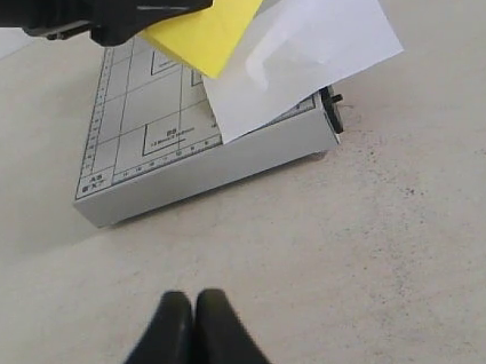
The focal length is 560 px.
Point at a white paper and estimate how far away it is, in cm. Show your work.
Pixel: (328, 31)
Opposite edges: (208, 97), (380, 4)
Size in pixels = √((380 - 208)² + (97 - 4)²) = 196 px
Actual size ≈ 11.9 cm
Distance from the camera = focal length × actual size / size in pixels = 560 × 11.9 / 196 = 34.0 cm
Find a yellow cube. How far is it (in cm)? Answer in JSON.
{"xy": [201, 40], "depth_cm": 32.9}
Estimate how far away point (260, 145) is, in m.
0.342
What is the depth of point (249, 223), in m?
0.346
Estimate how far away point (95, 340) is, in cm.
34.7
